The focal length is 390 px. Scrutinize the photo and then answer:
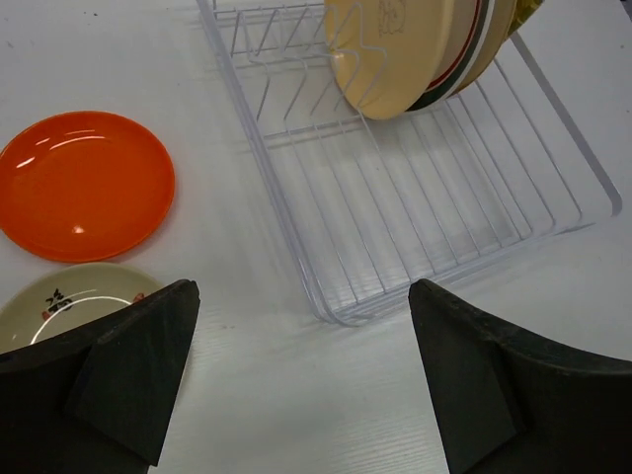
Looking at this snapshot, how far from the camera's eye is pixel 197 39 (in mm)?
441

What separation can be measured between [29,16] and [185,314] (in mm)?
455

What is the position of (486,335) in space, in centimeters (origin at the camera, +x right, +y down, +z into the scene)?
(3.8, 2.1, 8.8)

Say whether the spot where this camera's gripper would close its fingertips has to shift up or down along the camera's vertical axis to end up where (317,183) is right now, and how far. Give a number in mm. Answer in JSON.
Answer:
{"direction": "up", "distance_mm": 80}

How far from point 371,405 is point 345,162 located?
0.25 metres

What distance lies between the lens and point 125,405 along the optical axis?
95mm

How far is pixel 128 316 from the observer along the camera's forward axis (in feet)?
0.34

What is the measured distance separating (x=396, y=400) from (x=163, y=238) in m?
0.26

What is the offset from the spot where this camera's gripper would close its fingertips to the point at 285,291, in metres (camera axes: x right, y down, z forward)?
(-0.025, 0.030, 0.218)

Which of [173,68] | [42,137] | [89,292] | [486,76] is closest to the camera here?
[89,292]

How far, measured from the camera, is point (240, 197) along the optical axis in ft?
1.27

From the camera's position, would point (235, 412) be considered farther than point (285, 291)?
No

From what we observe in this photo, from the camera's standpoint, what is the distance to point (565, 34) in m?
0.60

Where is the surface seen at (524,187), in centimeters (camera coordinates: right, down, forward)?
(25.6, -6.9, 47.7)

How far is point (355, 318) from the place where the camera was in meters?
0.37

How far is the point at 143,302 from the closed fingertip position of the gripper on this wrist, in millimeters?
58

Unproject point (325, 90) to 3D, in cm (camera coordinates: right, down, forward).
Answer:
(0.8, -17.8, 45.1)

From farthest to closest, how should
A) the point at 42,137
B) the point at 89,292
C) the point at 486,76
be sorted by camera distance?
the point at 486,76, the point at 42,137, the point at 89,292

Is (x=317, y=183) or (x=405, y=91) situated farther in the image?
(x=317, y=183)

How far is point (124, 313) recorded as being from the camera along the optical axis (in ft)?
0.35

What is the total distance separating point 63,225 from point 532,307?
0.48 metres

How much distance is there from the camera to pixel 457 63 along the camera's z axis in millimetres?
344

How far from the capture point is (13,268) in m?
0.32

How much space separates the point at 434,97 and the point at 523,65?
287 millimetres

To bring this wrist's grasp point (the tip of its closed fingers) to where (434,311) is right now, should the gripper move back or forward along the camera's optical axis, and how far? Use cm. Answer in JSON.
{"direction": "back", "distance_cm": 2.8}

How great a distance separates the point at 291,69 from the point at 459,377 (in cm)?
43.5
